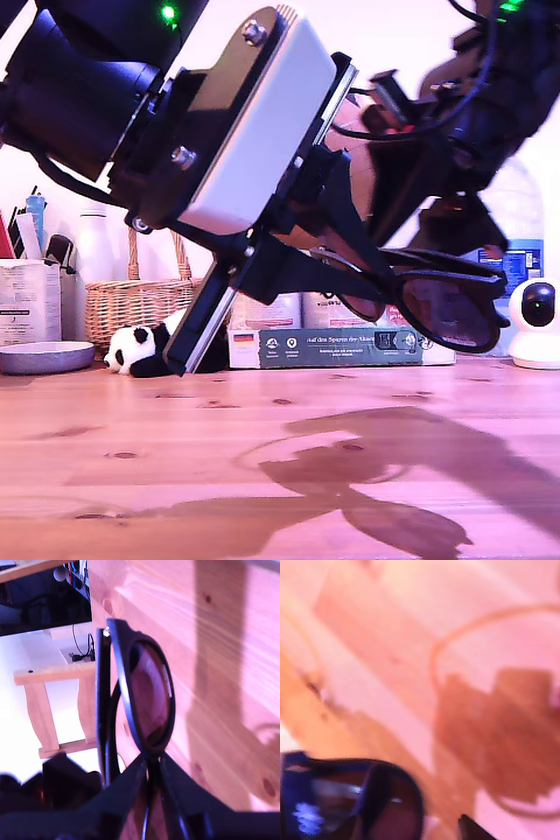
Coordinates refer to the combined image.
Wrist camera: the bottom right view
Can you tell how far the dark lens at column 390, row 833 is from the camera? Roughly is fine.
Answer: 6 inches.
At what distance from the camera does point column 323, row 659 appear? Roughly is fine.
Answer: 13 inches.
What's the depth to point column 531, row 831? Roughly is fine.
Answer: 9 inches.
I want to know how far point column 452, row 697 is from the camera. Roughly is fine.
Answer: 10 inches.
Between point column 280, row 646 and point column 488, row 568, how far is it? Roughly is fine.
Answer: 7 inches.
